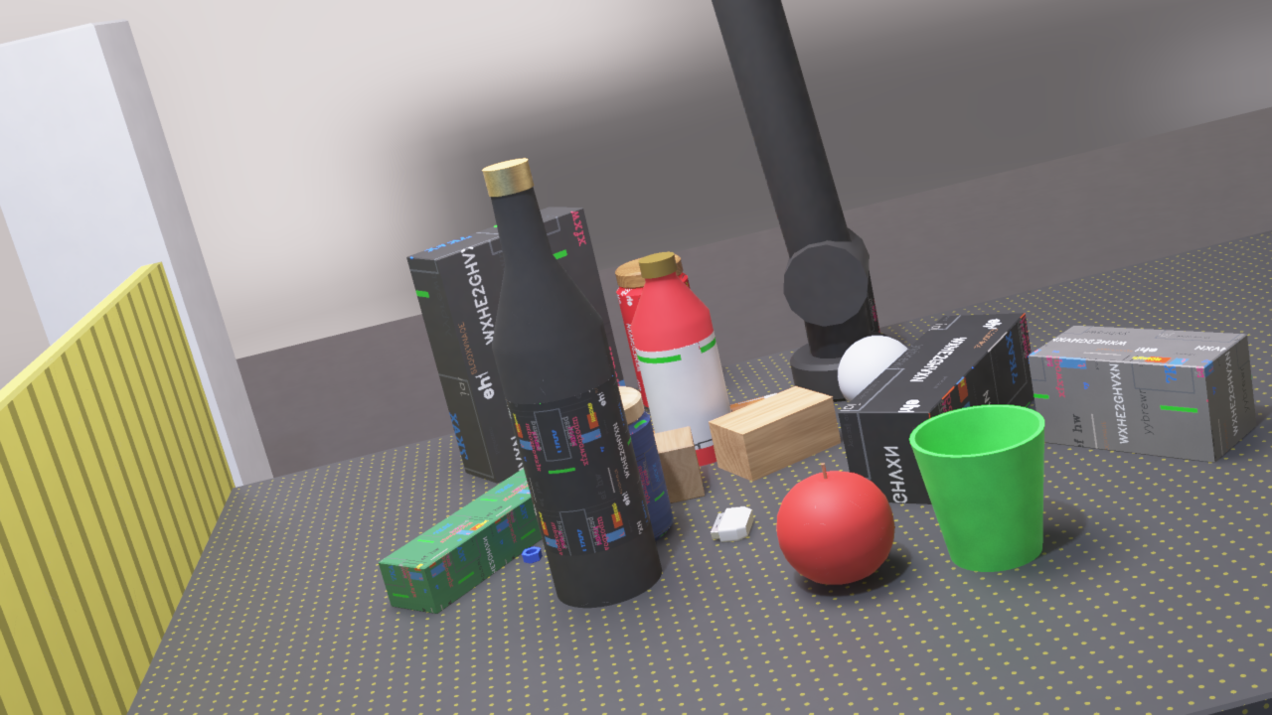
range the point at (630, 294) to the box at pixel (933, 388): 36 centimeters
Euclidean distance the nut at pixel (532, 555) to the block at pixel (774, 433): 21 centimeters
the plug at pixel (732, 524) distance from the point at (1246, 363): 37 centimeters
